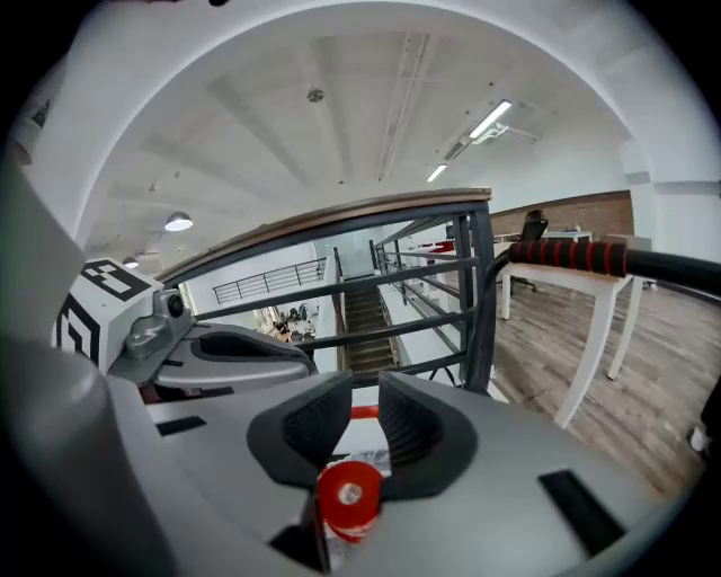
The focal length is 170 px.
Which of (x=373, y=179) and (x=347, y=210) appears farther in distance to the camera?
(x=373, y=179)

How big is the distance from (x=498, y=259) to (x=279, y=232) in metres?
0.569

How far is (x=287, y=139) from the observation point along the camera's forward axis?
275.0cm

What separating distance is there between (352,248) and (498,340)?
645.9cm

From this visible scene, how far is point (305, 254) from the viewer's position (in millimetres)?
6662

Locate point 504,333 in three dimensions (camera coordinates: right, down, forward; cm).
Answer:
(129.2, 40.6, 122.9)

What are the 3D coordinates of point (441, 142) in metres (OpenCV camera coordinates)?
(2.068, -3.789, 3.315)

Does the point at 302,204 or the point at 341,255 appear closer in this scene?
the point at 302,204

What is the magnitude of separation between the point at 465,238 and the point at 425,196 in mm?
312

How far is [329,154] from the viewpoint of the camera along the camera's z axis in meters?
3.748

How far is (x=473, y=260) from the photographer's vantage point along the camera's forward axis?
508 mm

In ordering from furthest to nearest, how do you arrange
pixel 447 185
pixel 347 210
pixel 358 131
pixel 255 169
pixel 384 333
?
1. pixel 447 185
2. pixel 255 169
3. pixel 358 131
4. pixel 384 333
5. pixel 347 210

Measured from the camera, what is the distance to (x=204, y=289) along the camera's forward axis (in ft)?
18.734

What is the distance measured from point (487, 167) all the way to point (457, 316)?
17.971 ft

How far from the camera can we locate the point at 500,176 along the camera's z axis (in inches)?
122.30

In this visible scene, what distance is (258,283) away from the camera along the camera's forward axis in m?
7.017

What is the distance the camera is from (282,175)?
13.490 ft

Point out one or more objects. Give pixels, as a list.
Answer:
- handle (363, 414)
- red cap (347, 495)
